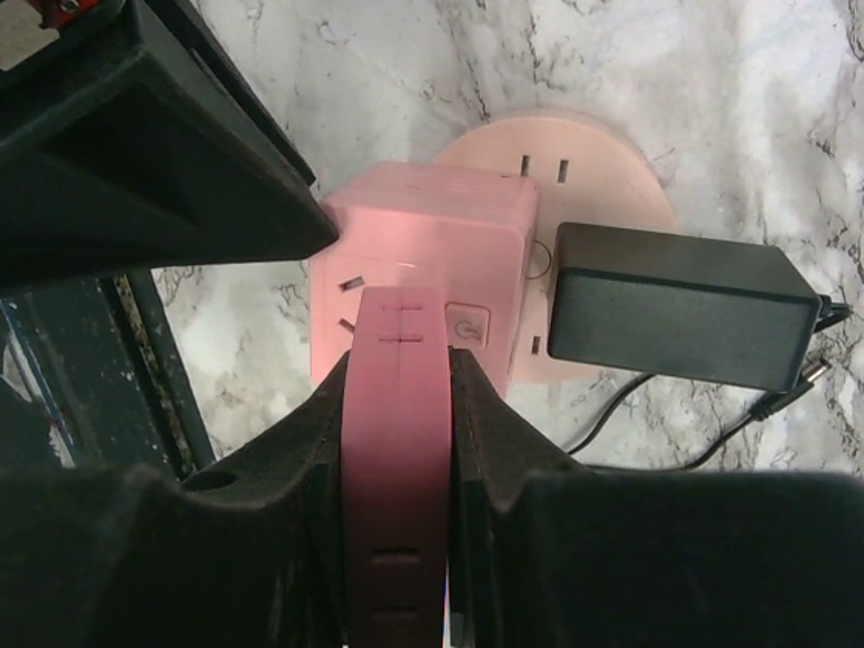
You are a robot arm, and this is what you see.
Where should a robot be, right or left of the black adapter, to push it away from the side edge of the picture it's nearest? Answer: right
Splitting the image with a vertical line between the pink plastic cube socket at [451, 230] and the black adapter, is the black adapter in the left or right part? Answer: right
